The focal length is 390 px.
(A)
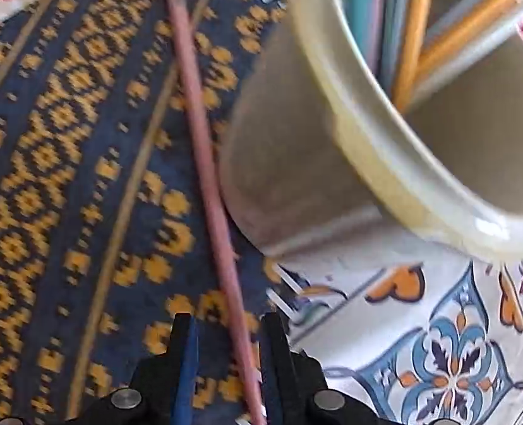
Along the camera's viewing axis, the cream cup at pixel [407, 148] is 6.2 centimeters out.
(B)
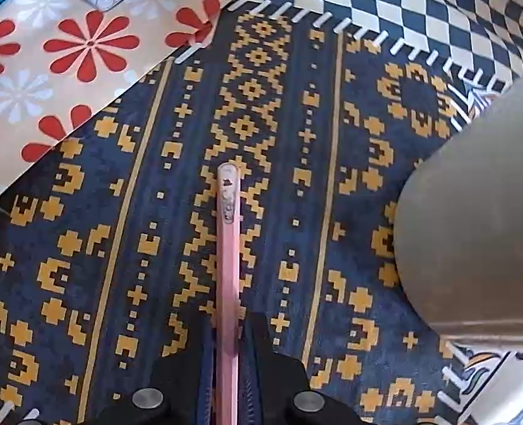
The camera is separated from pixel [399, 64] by 17.3 centimeters.
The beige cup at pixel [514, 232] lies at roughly 7.9 centimeters from the camera.
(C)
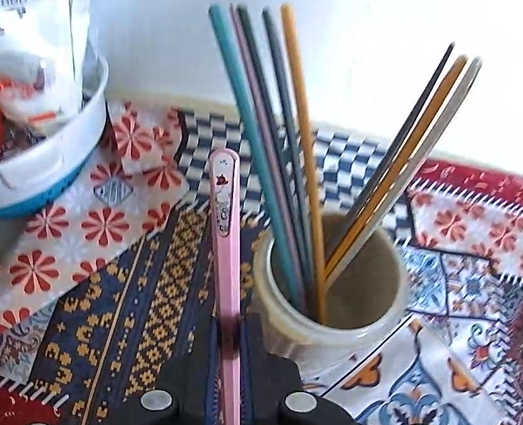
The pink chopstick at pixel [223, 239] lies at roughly 10.8 centimeters from the camera.
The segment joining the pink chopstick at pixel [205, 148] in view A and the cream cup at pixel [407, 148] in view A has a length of 9.9 centimeters.
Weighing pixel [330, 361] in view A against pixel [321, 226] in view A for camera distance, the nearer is pixel [321, 226] in view A.
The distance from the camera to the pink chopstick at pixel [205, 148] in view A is 14.9 centimeters.
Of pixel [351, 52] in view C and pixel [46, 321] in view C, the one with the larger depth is pixel [351, 52] in view C.
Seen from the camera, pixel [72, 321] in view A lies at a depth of 11.8 centimeters.
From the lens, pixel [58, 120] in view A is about 13.3 centimeters away.
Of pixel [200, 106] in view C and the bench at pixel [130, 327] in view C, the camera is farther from pixel [200, 106] in view C.
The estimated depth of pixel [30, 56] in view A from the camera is 13.4 centimeters.
